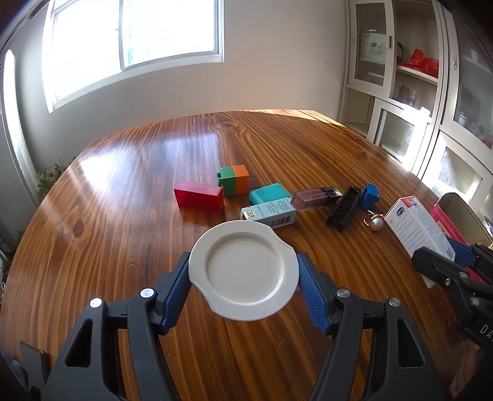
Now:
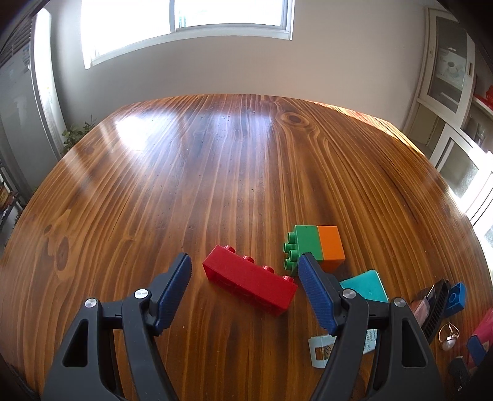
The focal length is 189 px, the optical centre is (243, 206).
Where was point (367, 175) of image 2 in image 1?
[279, 146]
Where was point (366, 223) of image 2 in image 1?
[275, 169]
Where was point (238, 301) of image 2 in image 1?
[196, 212]
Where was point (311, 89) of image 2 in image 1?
[247, 101]
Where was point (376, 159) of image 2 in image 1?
[290, 136]
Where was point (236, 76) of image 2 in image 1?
[181, 102]
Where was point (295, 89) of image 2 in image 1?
[233, 104]
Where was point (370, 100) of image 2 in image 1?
[302, 97]
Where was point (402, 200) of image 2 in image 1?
[310, 154]
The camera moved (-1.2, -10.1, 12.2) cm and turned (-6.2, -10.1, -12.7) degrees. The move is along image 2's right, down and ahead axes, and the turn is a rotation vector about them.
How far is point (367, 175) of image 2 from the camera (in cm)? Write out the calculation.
In image 1: (279, 146)
Lens distortion: too large to triangulate
Estimated depth ≈ 24.8 cm
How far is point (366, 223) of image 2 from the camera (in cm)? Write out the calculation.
In image 1: (275, 169)
Lens distortion: too large to triangulate
Estimated depth ≈ 18.5 cm
